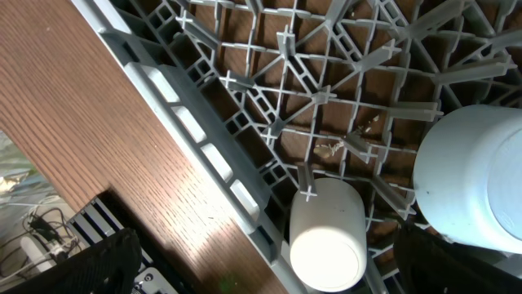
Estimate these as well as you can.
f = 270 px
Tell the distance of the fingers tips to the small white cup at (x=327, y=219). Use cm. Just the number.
12.5
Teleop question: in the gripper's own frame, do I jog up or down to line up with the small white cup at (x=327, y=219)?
down
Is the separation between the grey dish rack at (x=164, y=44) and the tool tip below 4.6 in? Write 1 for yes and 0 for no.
0
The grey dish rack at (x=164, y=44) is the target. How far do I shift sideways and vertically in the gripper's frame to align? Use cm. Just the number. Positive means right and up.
-10.1, 4.8
